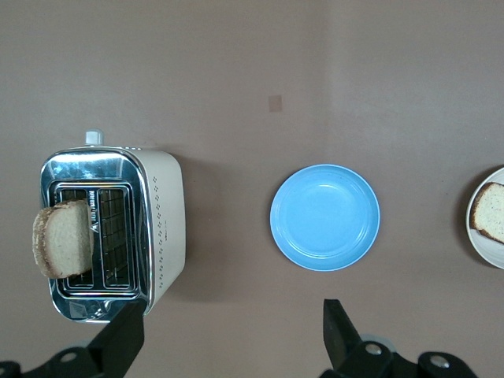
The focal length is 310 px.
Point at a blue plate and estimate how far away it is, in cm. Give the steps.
Position in the image: (324, 217)
Edge pixels: (269, 217), (379, 217)
Span in the image = 379 - 269 = 110 px
Real span ≈ 20.0 cm
Distance = focal length * real span / span in the image = 310 * 20.0 / 110 = 56.4 cm
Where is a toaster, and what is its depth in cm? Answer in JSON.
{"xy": [161, 227], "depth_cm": 45.0}
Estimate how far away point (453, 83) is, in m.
0.539
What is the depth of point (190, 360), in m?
0.622
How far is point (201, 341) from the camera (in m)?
0.616
